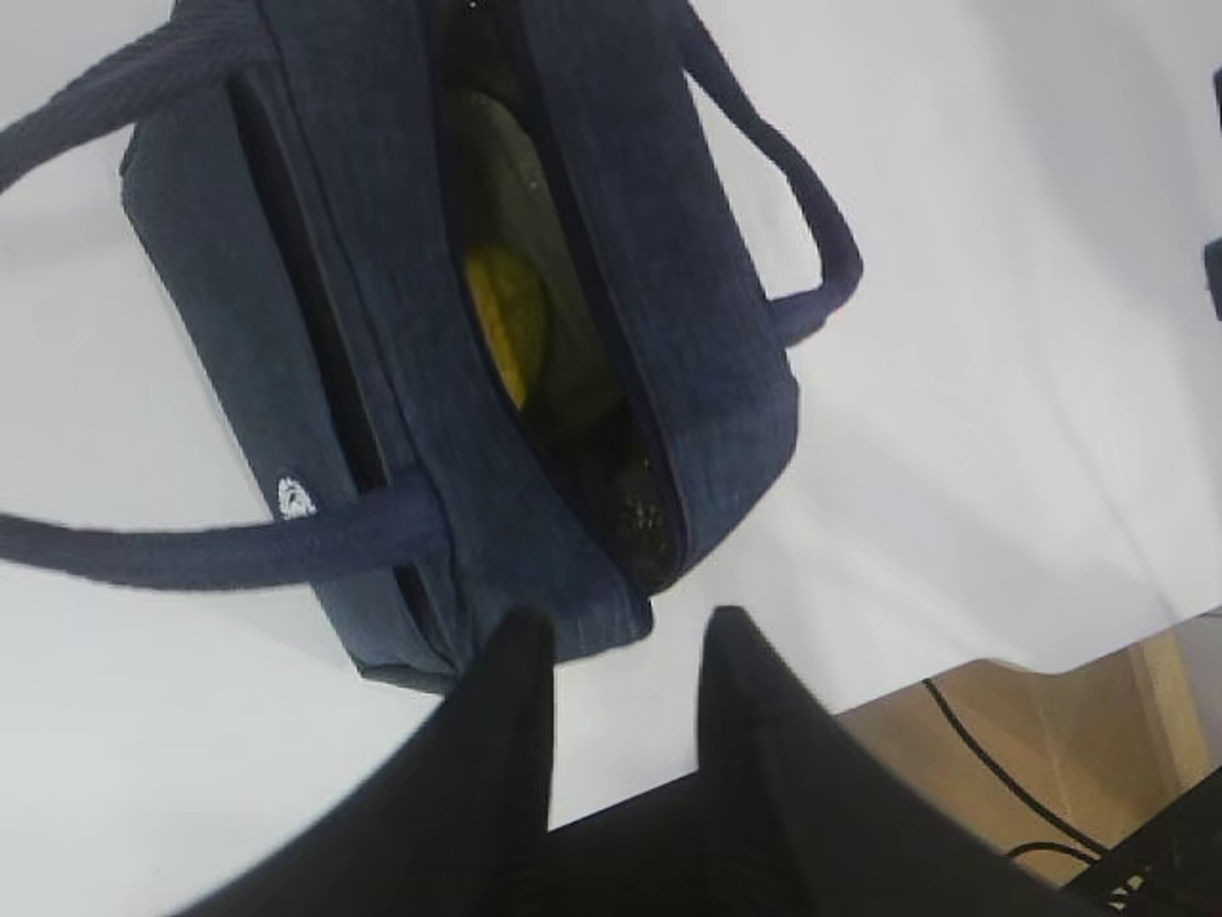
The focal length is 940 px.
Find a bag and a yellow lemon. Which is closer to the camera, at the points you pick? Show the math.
Bag: at (382, 285), depth ≈ 21.3 cm
Yellow lemon: at (501, 321), depth ≈ 30.3 cm
Depths: 21.3 < 30.3
Closer to the camera: bag
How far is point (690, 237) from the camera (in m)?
0.267
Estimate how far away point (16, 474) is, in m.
0.339
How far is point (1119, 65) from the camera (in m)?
0.605
